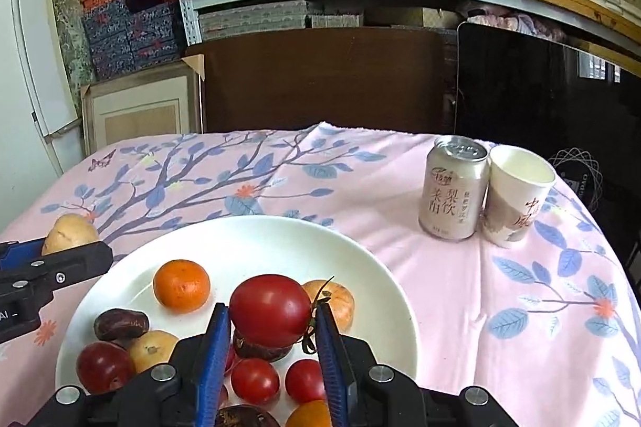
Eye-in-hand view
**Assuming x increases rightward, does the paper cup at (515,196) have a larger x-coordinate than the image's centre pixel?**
Yes.

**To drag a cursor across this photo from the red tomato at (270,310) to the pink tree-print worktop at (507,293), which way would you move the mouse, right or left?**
Right.

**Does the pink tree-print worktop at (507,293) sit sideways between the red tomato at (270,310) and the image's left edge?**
No.

